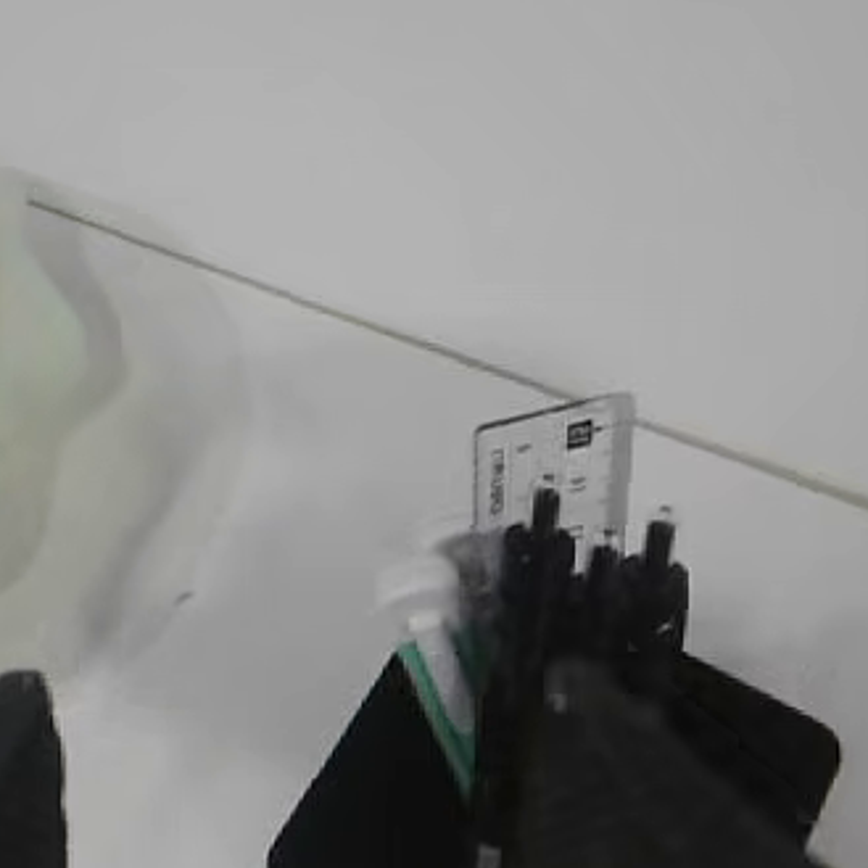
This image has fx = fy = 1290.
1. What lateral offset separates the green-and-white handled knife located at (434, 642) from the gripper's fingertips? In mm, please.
27 millimetres right
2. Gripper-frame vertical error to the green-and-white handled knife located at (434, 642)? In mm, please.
49 millimetres down
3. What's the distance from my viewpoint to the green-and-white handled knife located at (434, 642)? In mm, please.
around 217 millimetres
